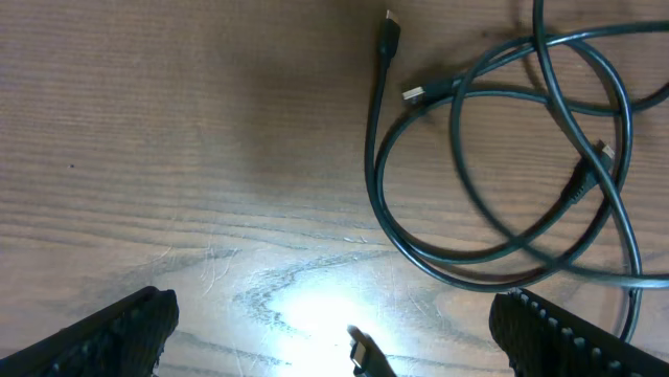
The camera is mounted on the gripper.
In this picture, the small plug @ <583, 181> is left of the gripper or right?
right
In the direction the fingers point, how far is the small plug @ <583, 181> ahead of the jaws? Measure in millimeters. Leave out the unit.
144
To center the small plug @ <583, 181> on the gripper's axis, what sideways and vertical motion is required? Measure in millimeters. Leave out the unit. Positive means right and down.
174, 27
